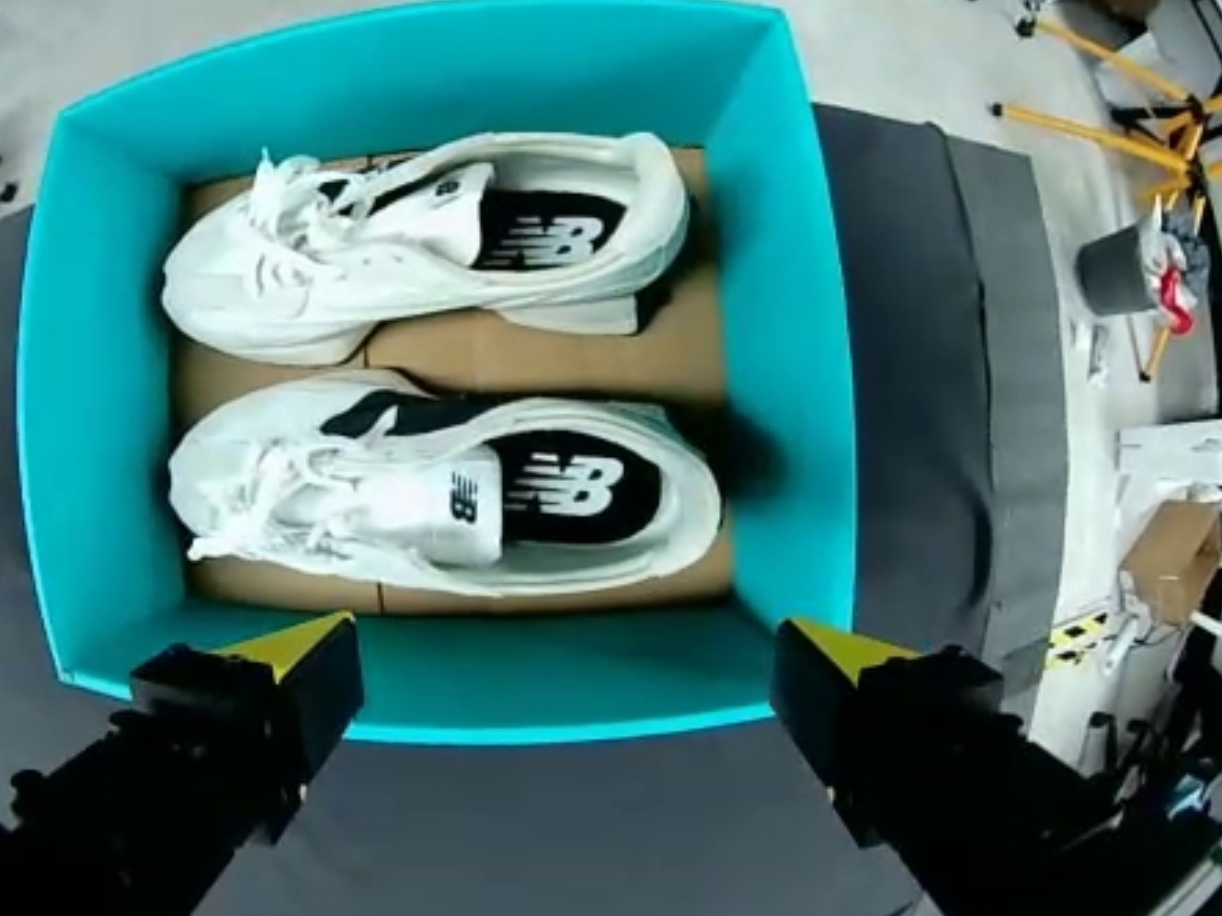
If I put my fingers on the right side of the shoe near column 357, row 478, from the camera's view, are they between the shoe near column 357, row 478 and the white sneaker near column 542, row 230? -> yes
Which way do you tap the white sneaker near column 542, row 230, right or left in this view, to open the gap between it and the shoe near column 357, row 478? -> right
